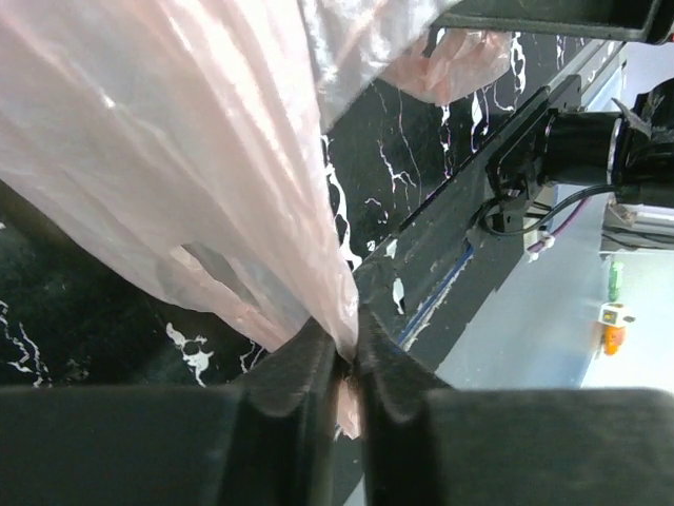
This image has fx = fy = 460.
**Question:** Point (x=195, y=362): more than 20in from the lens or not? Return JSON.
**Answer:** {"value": false}

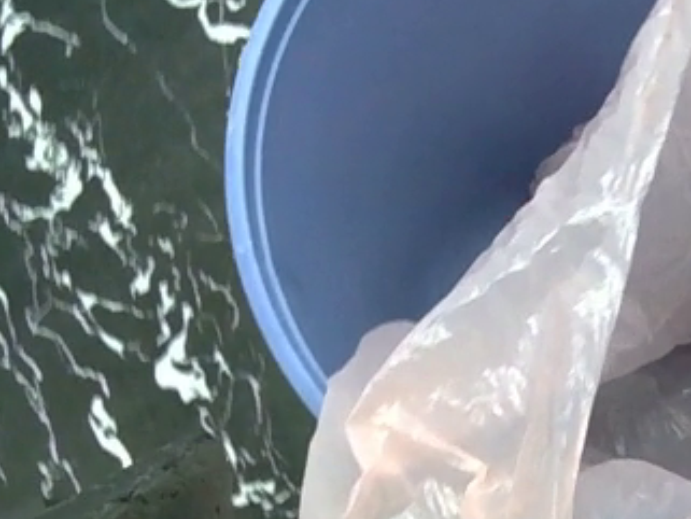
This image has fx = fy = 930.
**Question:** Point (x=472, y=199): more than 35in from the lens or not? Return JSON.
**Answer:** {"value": false}

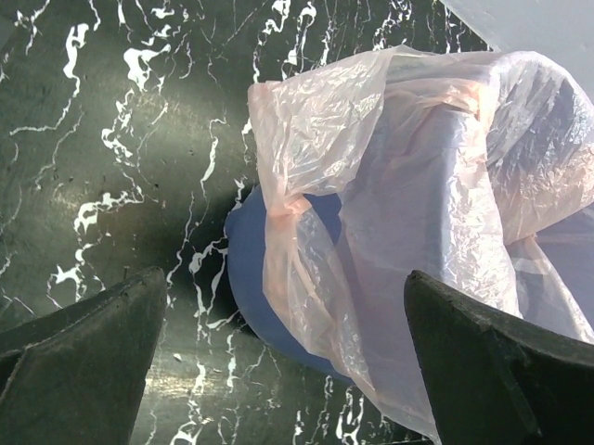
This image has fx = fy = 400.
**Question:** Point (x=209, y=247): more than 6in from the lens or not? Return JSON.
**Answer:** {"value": true}

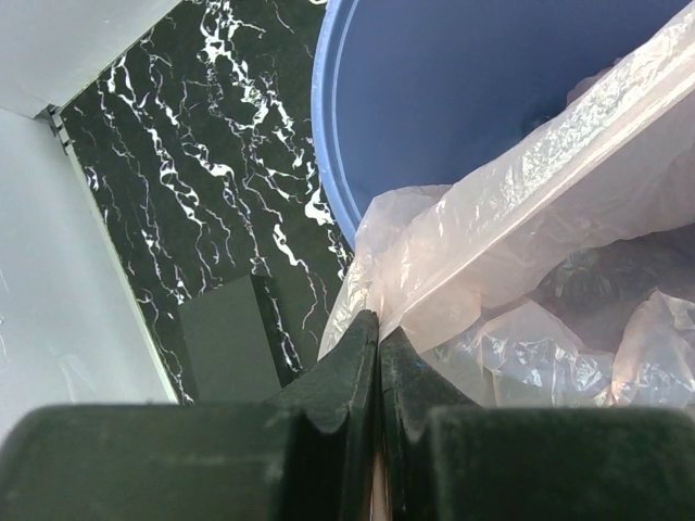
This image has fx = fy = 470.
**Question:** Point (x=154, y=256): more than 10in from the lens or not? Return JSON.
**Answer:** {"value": true}

